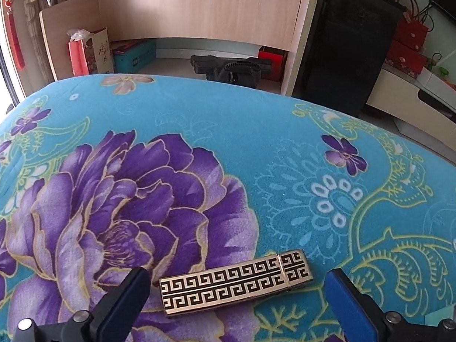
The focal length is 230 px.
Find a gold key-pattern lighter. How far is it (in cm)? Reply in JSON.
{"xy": [237, 286], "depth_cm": 10.8}
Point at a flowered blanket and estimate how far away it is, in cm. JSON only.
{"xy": [304, 165], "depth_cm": 16.9}
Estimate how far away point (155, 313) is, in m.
0.107
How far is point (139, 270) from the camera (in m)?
0.101
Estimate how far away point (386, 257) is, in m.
0.135
